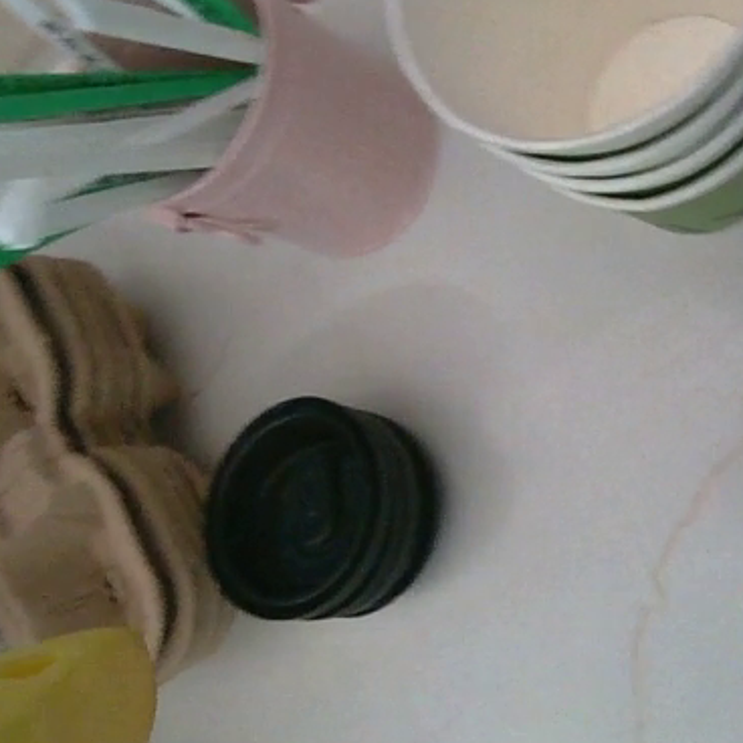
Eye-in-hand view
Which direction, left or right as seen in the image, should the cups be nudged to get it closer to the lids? left
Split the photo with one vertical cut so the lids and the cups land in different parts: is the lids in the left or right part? left
